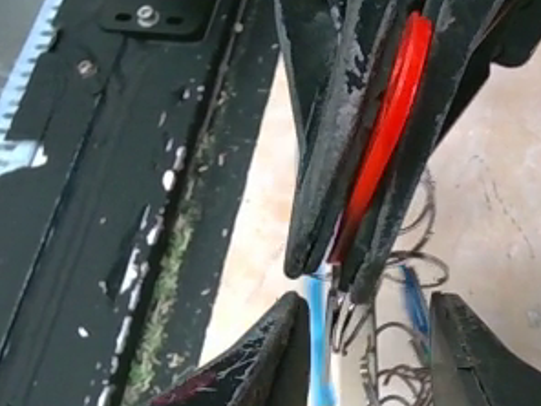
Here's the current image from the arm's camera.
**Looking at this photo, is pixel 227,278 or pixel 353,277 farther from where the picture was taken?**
Pixel 227,278.

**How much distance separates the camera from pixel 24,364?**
Roughly 38.7 cm.

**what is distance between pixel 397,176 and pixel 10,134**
Roughly 39.1 cm.

